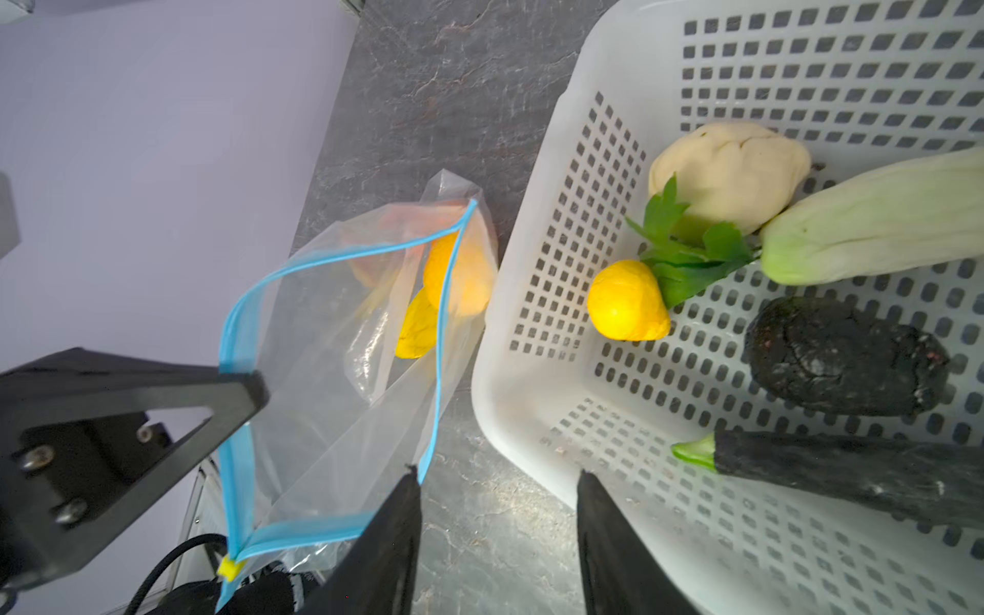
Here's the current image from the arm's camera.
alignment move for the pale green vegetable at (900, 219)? Roughly 201 millimetres right and 42 millimetres up.
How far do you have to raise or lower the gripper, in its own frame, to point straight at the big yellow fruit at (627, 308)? Move the gripper 20 millimetres down.
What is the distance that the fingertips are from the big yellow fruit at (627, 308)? About 161 millimetres.
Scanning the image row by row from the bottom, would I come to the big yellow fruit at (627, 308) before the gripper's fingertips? No.
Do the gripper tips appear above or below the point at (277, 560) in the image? In the image, the gripper tips are above the point at (277, 560).
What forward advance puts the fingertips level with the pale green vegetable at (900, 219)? Approx. 105 millimetres.
